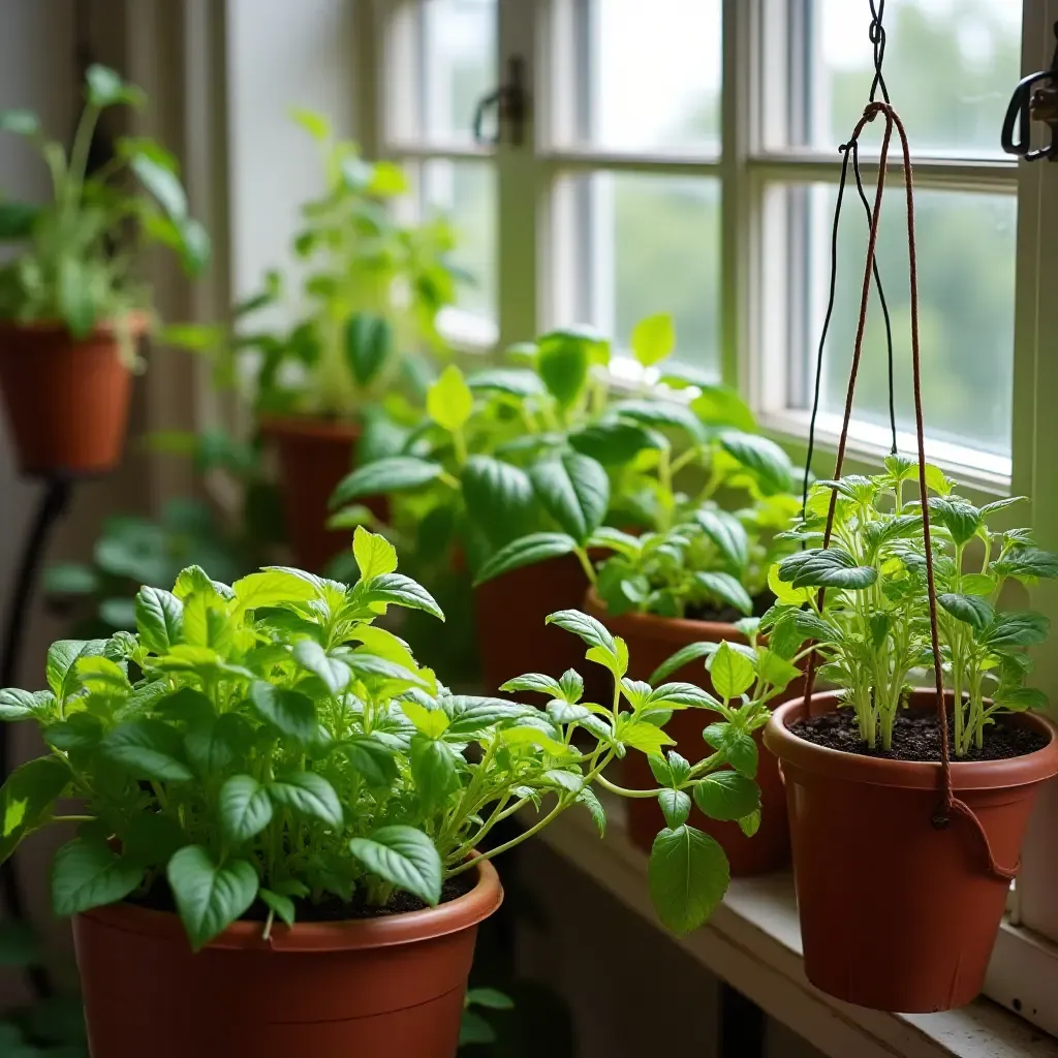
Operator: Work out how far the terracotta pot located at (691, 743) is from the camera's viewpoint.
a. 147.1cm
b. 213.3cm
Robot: a
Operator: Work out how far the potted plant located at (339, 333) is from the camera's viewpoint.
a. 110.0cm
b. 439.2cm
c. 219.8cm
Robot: c
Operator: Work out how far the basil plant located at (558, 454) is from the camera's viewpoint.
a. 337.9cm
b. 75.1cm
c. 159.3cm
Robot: c
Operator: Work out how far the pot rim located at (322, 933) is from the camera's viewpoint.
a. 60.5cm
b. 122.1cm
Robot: b
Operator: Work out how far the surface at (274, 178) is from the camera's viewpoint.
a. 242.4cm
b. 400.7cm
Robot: a
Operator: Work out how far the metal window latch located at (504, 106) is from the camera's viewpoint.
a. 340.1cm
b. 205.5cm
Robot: b
